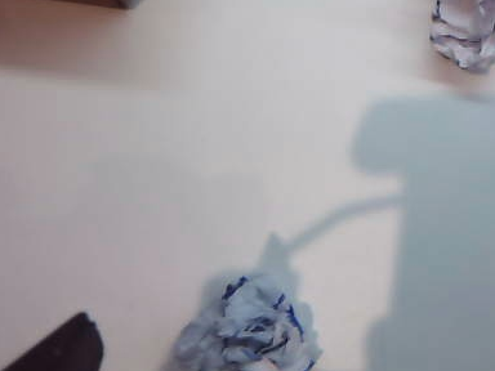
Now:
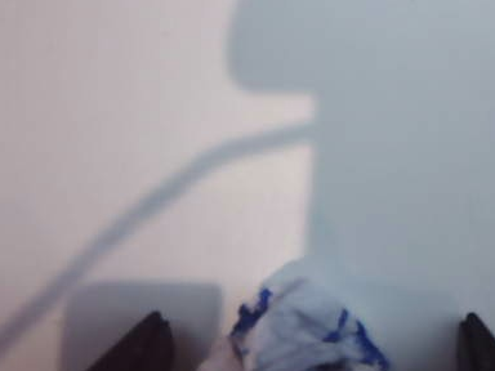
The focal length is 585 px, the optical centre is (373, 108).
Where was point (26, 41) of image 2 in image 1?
[121, 148]
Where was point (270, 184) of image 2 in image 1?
[251, 227]
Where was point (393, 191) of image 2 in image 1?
[319, 230]
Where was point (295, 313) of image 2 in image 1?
[259, 284]
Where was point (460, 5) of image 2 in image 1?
[356, 128]
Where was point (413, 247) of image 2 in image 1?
[329, 262]
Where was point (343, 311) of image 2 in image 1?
[285, 288]
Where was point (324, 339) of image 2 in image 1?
[273, 298]
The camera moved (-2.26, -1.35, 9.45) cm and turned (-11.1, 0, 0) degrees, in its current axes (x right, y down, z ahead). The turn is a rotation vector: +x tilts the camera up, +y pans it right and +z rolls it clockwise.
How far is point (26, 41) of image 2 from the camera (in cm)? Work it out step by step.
In image 1: (121, 148)
Lens distortion: small
Without the rotation = (121, 148) rotated by (11.1, 0, 0) degrees = (120, 34)
Parallax in x = 120 - 26 = 94 px
Pixels from centre = 120 - 373 = -253 px
Depth = (focal length * move right - pixels from centre * move ahead) / parallax = (585 * (-2.26) - (-253) * 9.45) / 94 = (-1322.1 - (-2390.85)) / 94 = 1068.75 / 94 = 11.4 cm
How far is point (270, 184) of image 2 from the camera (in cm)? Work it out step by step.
In image 1: (251, 227)
Lens distortion: small
Without the rotation = (251, 227) rotated by (11.1, 0, 0) degrees = (253, 112)
Parallax in y = 112 - 184 = -72 px
Pixels from centre = 112 - 108 = 4 px
Depth = (focal length * move down - pixels from centre * move ahead) / parallax = (585 * (-1.35) - 4 * 9.45) / (-72) = (-789.75 - 37.8) / (-72) = -827.55 / (-72) = 11.5 cm
